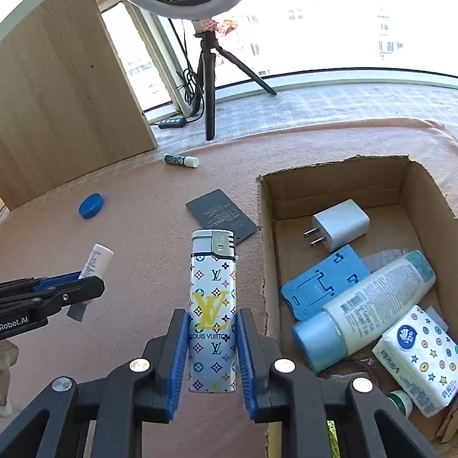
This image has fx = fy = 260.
The direct distance between the wooden board near (51, 98) and the white charger near (340, 223) works out to 55.5 centimetres.
Between the wooden board and the lotion bottle, the greater distance from the camera belongs to the wooden board.
For the white patterned lighter versus the blue holder, closer to the camera is the white patterned lighter.
The camera is separated from the white charger by 21.3 centimetres.
The white patterned lighter measures 2.1 centimetres across.
